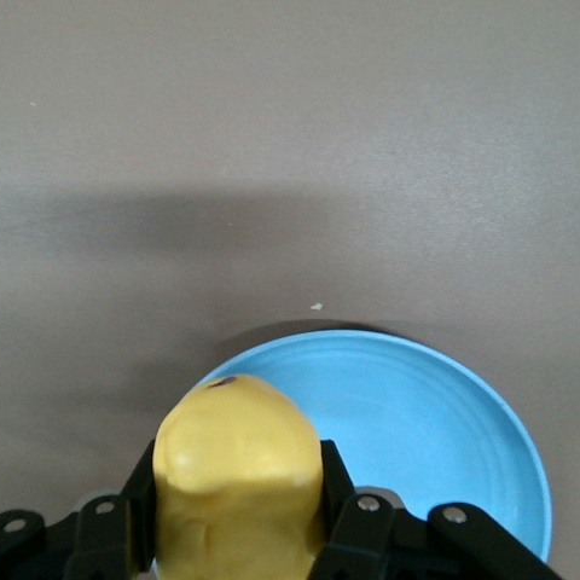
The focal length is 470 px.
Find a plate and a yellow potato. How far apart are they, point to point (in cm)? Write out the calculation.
Plate: at (453, 436), depth: about 23.8 cm
Yellow potato: at (237, 464), depth: about 12.6 cm
Difference across the image: about 10.5 cm
Depth difference = 23.8 - 12.6 = 11.2 cm
Straight-line distance = sqrt(difference across the image^2 + depth difference^2) = sqrt(10.5^2 + 11.2^2) = 15.4 cm
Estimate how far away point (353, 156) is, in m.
0.224
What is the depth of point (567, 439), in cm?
23.7
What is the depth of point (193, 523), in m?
0.124
